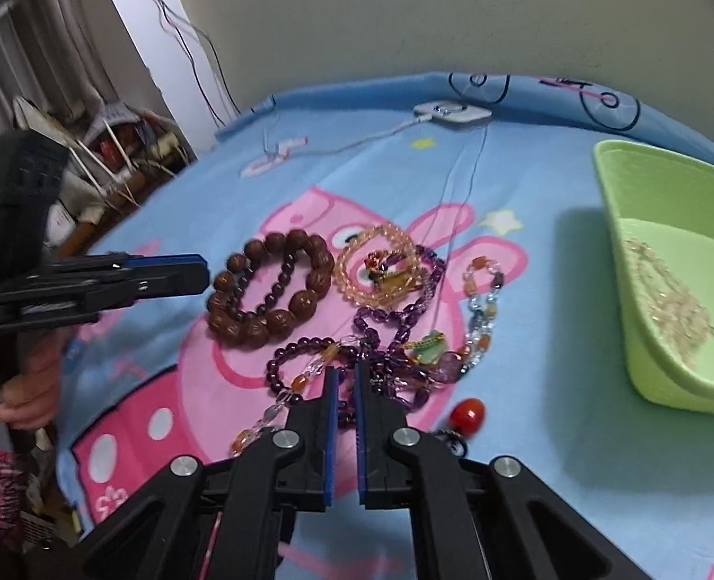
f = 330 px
Operator: camera to the point at (171,157) longer than camera to the point at (588,115)?
Robot: Yes
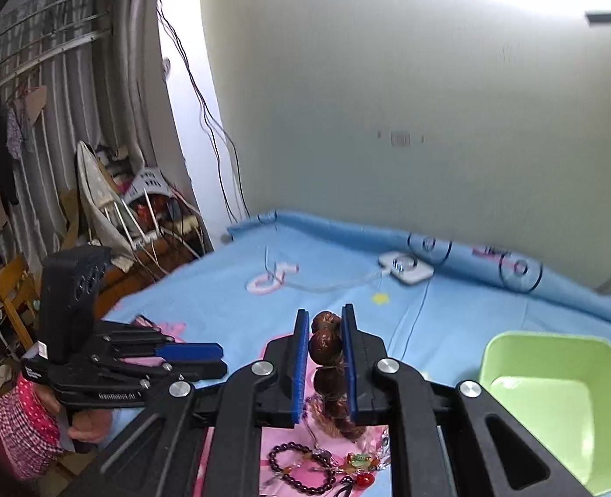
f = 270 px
Operator: camera to the point at (367,179) longer than camera to the point at (274,260)?
Robot: No
